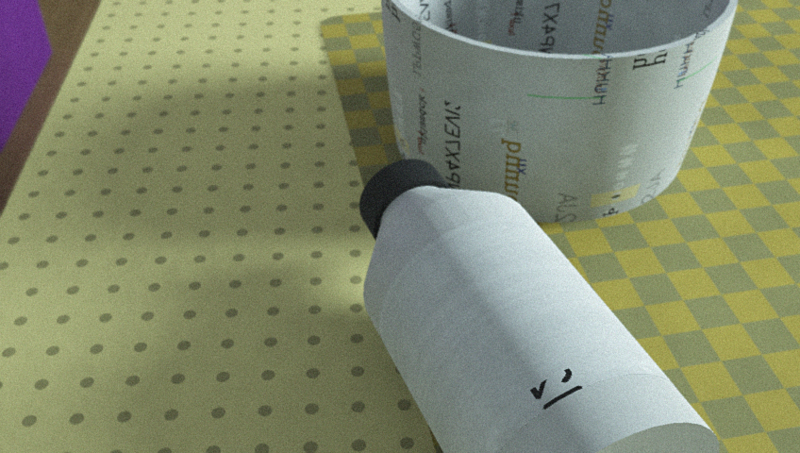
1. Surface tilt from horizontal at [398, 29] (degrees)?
88
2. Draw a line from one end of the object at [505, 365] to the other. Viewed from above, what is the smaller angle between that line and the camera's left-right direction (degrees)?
67
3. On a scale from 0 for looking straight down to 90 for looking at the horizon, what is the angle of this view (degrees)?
50
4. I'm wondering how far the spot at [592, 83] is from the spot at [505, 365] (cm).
11.9
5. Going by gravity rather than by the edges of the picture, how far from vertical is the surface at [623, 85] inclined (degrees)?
2
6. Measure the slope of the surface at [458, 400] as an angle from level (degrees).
62
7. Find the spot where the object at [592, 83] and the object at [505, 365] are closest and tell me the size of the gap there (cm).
2.4
